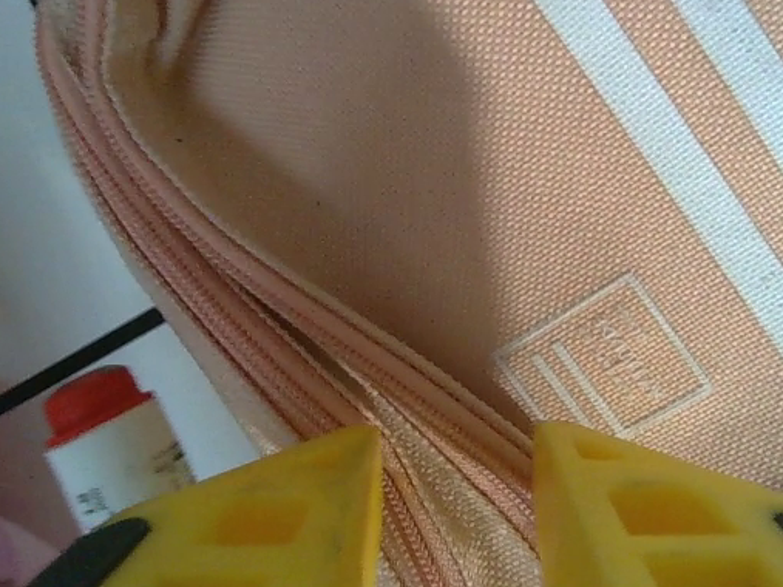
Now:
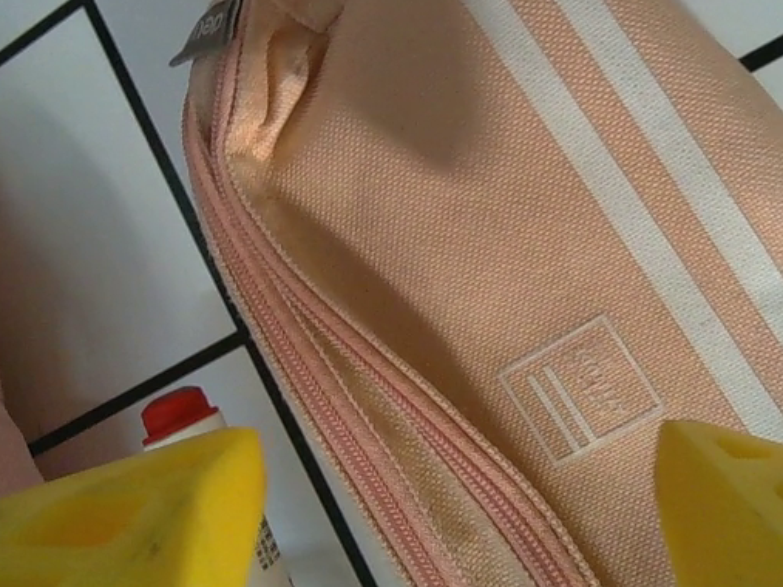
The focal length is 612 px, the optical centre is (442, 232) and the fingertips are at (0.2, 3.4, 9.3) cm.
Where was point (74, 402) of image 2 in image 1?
out of view
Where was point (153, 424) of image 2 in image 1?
[61, 418]
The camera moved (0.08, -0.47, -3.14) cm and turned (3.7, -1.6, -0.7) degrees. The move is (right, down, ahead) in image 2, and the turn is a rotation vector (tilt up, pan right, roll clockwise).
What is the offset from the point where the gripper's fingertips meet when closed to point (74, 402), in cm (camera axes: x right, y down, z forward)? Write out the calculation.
In image 1: out of view, so can't triangulate
Depth ≈ 16.6 cm
Right of the camera = (x - centre x) * depth / focal length = (74 - 442) * 16.6 / 612 = -10.0 cm
Down from the camera = (y - centre y) * depth / focal length = (402 - 232) * 16.6 / 612 = 4.6 cm
Offset = (right, down, depth) - fingertips = (-10.0, 4.6, 16.6) - (0.2, 3.4, 9.3) = (-10.2, 1.2, 7.3) cm
Would closing now pinch that exact spot? no
